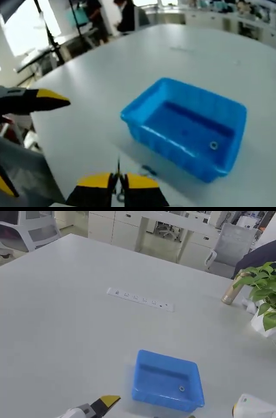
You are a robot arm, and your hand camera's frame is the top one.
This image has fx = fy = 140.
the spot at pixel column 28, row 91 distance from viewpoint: 14.2 centimetres
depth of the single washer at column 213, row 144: 18.9 centimetres
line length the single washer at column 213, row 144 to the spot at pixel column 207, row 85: 17.3 centimetres
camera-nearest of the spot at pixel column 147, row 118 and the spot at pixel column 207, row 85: the spot at pixel column 147, row 118
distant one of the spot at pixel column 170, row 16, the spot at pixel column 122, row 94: the spot at pixel column 170, row 16
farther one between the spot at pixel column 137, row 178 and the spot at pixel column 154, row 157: the spot at pixel column 154, row 157
